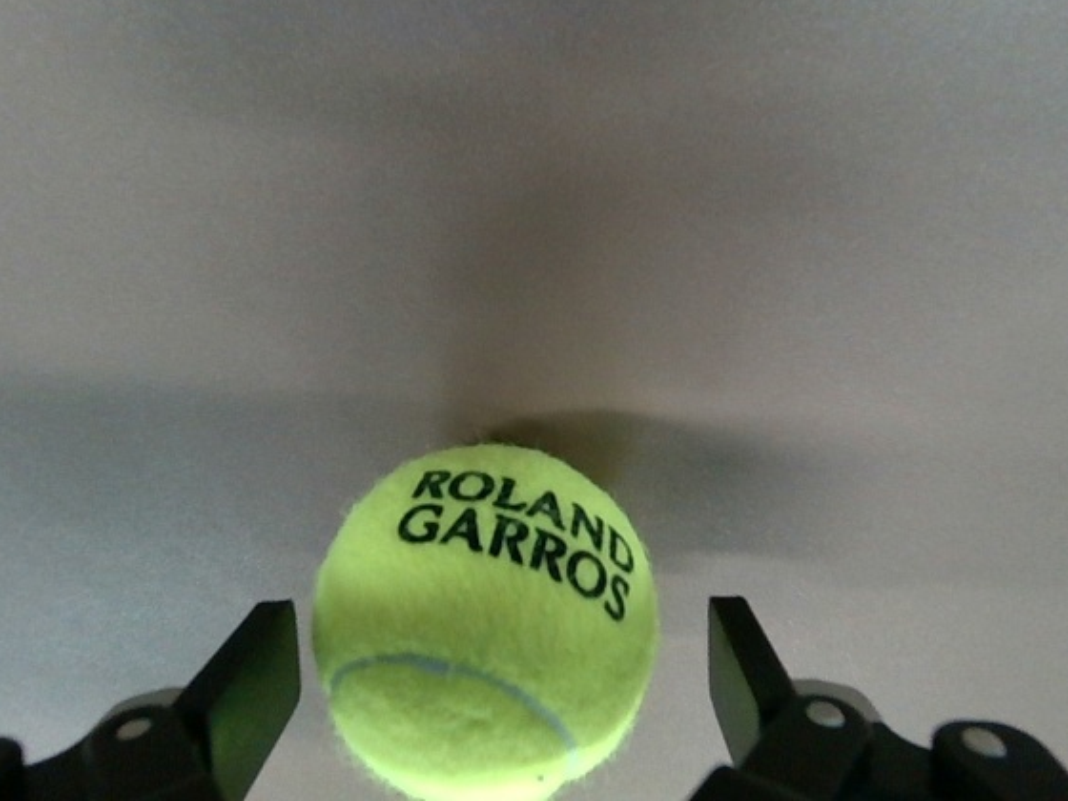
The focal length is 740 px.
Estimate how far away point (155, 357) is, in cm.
16.5
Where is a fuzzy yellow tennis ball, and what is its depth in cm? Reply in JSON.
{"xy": [485, 601], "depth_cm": 11.7}
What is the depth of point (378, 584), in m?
0.122
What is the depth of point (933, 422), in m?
0.149
